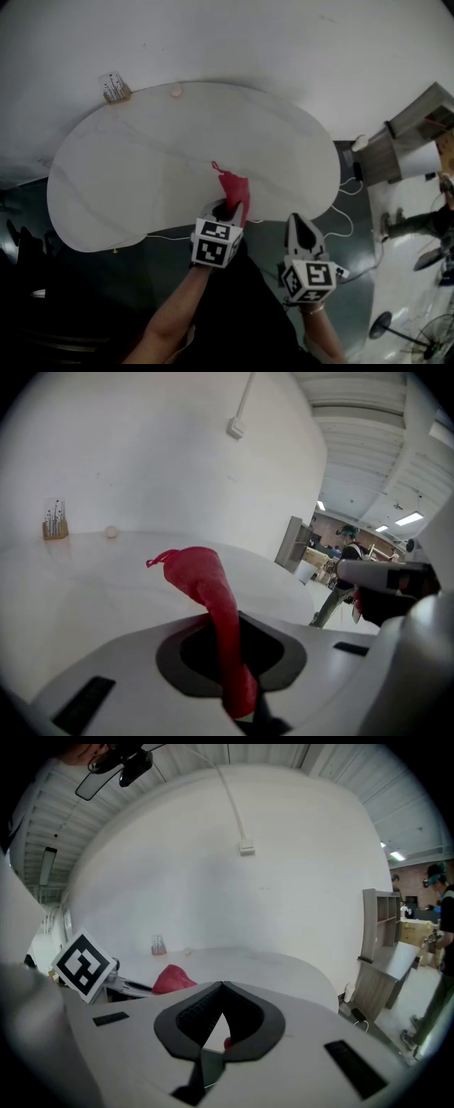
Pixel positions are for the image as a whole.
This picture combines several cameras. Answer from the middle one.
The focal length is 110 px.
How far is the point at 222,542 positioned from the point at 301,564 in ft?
4.689

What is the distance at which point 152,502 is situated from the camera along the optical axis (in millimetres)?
384

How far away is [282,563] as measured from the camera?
123.3 centimetres

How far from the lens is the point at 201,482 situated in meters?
0.469

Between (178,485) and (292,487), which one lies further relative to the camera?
(292,487)

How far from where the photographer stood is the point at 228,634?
7.7cm

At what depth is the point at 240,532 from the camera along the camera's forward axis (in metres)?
0.755

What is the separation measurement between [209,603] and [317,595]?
2.752 meters

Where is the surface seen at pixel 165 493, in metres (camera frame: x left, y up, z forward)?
(0.244, 0.242, 0.401)

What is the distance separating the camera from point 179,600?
0.192 metres

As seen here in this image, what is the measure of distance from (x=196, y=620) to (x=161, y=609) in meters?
0.129

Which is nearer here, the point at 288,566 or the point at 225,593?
the point at 225,593

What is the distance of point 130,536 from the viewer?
0.338 metres

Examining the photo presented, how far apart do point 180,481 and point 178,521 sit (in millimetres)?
173

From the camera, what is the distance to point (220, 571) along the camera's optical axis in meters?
0.104

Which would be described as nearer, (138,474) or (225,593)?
(225,593)

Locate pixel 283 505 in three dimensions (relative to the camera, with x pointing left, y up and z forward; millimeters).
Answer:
(-506, 444, 947)
